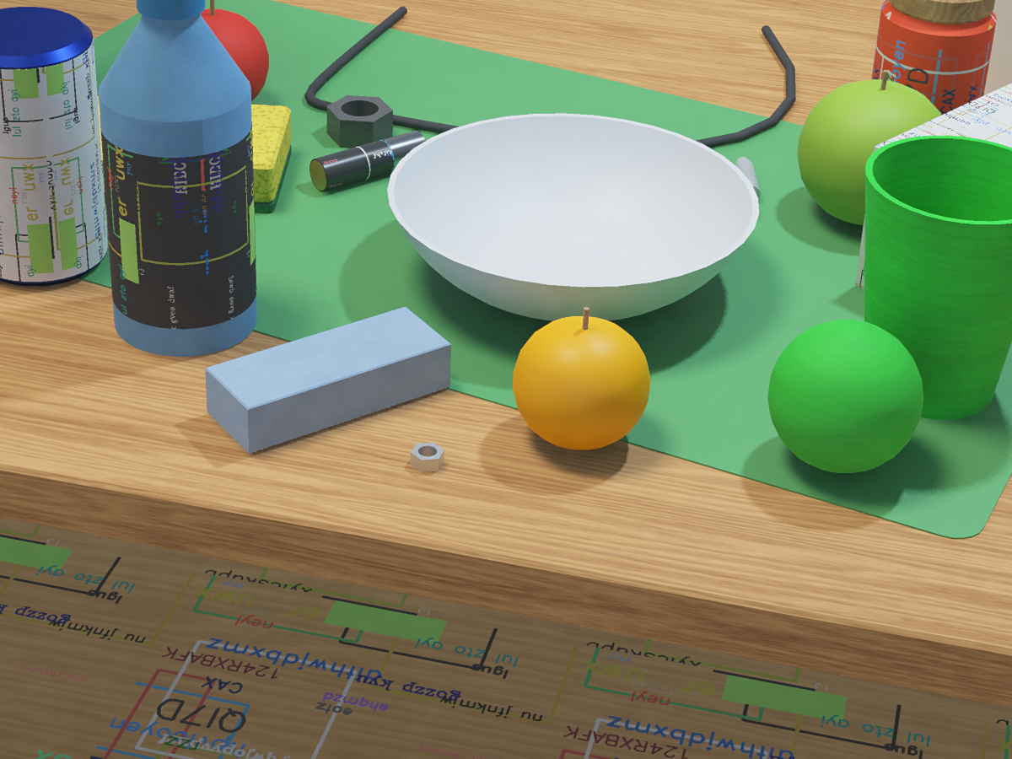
Prompt: Which one is deeper in the image, the spot at (368, 384) or the battery seen at (362, 161)?
Response: My answer is the battery seen at (362, 161).

Prompt: Looking at this photo, what's the depth of the cup seen at (943, 263)?
Response: 36.8 inches.

Prompt: please estimate depth for the ball seen at (845, 396)
Response: Looks like 35.7 inches.

Prompt: depth check: the spot at (567, 272) beyond the spot at (307, 490)? True or false?
Response: true

Prompt: Find the depth of the nut seen at (427, 457).
Response: Depth: 36.9 inches.

